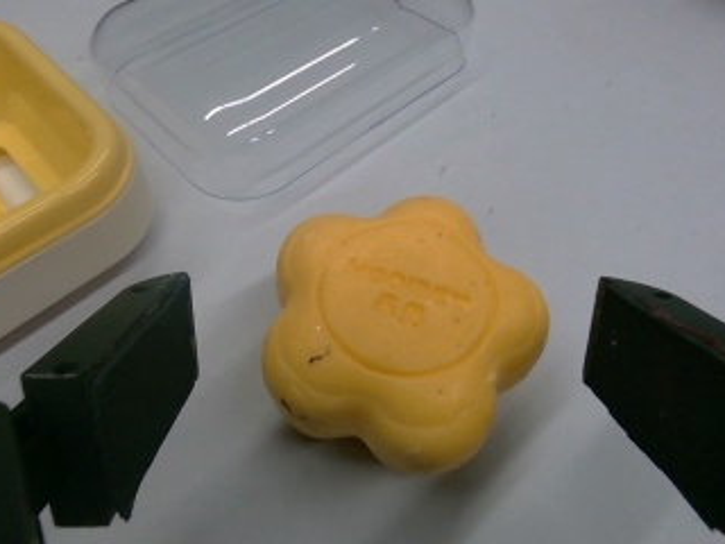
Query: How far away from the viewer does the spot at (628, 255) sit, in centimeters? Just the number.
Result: 15.6
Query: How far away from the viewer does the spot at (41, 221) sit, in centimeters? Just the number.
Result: 11.0
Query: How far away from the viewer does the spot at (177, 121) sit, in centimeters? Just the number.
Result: 17.7
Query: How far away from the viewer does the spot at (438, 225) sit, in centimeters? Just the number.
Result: 11.6
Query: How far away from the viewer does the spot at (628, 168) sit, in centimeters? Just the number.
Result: 17.6
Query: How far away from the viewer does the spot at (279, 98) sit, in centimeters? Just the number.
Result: 18.7
